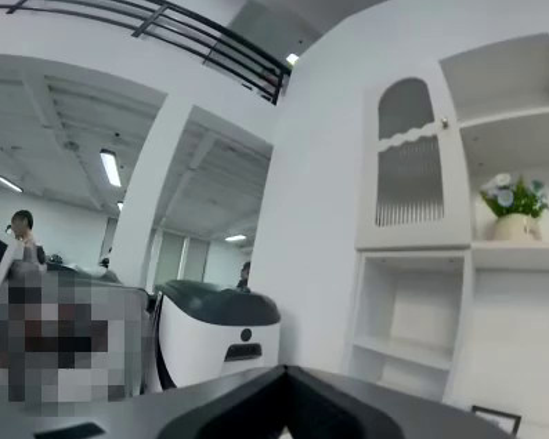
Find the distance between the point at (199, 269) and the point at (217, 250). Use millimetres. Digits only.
821

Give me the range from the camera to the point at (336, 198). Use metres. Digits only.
1.070

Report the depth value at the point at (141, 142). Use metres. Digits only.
2.472

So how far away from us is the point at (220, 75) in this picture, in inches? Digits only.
69.6

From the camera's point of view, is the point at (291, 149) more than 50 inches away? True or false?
true

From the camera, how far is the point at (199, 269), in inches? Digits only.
241.6

